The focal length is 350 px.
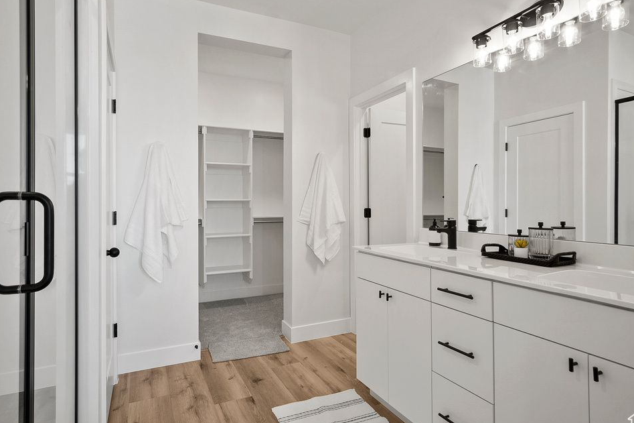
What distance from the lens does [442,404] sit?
5.11 ft

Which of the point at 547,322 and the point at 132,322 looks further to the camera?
the point at 132,322

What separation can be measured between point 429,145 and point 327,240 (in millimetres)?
1198

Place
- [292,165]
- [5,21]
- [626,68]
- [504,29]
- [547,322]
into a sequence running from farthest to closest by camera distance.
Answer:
1. [292,165]
2. [504,29]
3. [626,68]
4. [547,322]
5. [5,21]

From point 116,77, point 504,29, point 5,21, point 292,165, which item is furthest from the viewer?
point 292,165

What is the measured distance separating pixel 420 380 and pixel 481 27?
6.37 feet

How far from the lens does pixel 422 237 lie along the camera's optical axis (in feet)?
8.29

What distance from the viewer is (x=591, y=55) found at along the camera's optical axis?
152cm

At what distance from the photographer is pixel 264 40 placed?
2.98 meters

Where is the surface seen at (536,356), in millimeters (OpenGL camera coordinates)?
(718, -473, -1163)

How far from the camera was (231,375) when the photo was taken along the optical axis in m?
2.42

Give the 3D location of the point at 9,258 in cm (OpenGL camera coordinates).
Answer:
(-63, -10, -72)

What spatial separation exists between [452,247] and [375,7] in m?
2.03

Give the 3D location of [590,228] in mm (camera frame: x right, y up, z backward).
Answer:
(1176, -75, -1530)

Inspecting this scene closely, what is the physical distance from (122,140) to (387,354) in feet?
7.29

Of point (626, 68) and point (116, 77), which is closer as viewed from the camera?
point (626, 68)

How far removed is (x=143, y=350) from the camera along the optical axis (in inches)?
99.1

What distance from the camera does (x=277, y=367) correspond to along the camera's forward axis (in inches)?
100

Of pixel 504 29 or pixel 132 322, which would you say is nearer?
pixel 504 29

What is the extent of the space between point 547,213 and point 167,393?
7.77 ft

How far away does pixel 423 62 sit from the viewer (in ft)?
8.14

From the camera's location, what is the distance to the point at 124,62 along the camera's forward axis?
246 centimetres

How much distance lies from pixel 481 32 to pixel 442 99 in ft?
1.45
